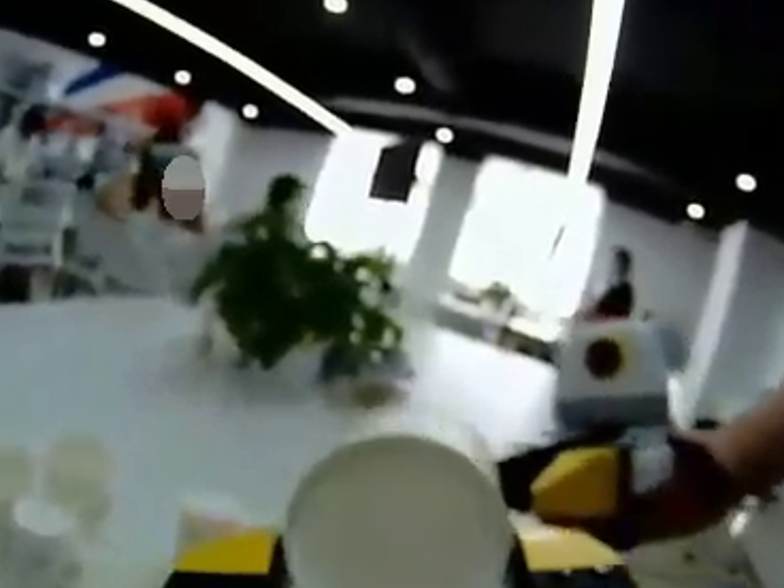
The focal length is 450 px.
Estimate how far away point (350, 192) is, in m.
6.131
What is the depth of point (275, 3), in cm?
308.1
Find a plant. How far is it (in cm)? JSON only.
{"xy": [286, 295], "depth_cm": 70.9}
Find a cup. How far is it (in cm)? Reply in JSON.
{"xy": [399, 537], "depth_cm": 9.7}
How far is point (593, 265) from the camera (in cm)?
514.1
